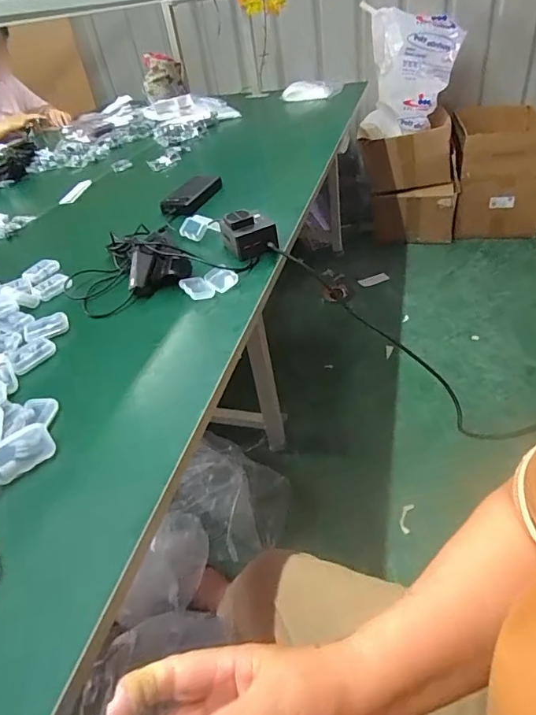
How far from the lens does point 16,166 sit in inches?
45.30

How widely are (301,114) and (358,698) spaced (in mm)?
1526

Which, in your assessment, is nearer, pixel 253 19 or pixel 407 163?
pixel 253 19

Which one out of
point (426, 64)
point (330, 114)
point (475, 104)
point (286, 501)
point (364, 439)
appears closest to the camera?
point (286, 501)

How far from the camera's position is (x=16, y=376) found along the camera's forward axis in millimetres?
549

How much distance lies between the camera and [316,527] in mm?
1155

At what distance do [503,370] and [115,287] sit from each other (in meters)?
1.20

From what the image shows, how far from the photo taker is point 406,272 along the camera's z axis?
6.012 feet

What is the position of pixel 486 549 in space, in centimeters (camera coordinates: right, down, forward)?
(17.5, 15.0, 37.7)

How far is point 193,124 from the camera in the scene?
4.239 ft

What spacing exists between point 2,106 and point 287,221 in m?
1.17

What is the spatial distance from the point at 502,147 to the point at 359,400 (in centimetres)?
122.7

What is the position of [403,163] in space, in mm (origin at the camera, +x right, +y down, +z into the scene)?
(569, -815, 1757)

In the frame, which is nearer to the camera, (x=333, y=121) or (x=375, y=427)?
(x=375, y=427)

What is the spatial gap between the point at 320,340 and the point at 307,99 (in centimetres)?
84.0

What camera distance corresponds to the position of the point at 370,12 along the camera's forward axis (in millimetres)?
1647

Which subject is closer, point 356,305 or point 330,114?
point 330,114

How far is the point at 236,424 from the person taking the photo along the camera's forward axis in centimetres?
128.6

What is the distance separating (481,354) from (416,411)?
35.6cm

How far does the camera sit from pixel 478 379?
137.1 cm

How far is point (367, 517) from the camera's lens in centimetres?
116.9

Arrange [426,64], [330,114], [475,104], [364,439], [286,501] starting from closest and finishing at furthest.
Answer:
[286,501] < [364,439] < [330,114] < [426,64] < [475,104]

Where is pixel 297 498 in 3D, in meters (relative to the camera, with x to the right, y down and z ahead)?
(0.078, 0.346, 1.187)
